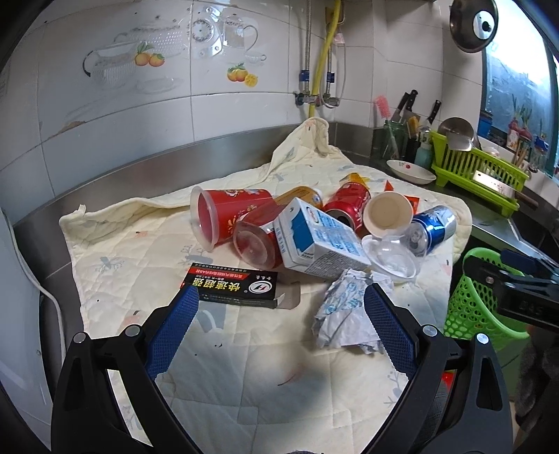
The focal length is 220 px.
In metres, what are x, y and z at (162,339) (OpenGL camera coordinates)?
(-0.047, -0.046, -0.068)

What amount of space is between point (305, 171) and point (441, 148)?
0.48m

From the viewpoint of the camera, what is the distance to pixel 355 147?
0.82 m

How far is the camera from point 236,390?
14.3 centimetres

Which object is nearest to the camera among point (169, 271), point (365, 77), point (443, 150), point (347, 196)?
point (169, 271)

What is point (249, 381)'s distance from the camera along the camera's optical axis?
15.2 centimetres

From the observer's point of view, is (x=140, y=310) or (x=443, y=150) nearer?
(x=140, y=310)

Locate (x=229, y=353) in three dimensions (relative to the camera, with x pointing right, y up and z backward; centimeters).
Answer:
(-4.9, -12.1, -17.5)

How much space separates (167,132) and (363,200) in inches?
15.52

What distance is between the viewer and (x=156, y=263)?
0.882ft

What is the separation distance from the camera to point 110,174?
0.950 ft

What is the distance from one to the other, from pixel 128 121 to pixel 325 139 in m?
0.55

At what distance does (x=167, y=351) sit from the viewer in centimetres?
7.0

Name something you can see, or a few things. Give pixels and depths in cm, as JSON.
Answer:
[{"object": "tipped red plastic cup", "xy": [227, 216], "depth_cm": 27.6}, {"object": "crumpled white paper wad", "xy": [344, 314], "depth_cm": 16.5}, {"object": "white-and-blue milk carton", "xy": [316, 242], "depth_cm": 18.5}, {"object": "blue-and-silver can", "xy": [432, 228], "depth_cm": 26.3}, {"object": "paper cup", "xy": [388, 214], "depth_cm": 29.6}, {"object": "cream quilted cloth", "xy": [147, 265], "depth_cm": 26.3}]

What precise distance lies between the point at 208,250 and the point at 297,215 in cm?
15.6

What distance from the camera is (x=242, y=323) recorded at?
20.6 centimetres

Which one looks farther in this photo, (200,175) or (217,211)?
(200,175)

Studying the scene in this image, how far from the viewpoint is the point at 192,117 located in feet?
1.31
